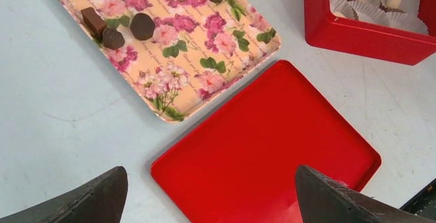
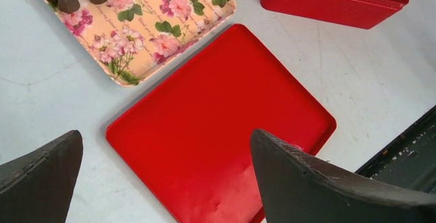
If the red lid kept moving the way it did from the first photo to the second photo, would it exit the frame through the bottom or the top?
the top
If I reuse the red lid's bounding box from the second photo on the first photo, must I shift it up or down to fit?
down
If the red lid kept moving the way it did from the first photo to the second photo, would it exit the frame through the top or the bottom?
the top
